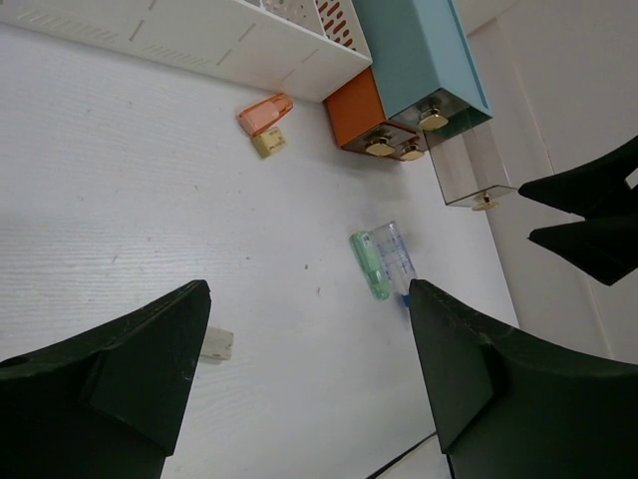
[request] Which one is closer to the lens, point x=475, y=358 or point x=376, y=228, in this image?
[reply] point x=475, y=358
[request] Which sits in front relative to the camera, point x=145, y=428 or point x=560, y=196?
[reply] Point x=145, y=428 is closest.
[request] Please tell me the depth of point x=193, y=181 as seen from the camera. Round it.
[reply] It's about 33 centimeters away.
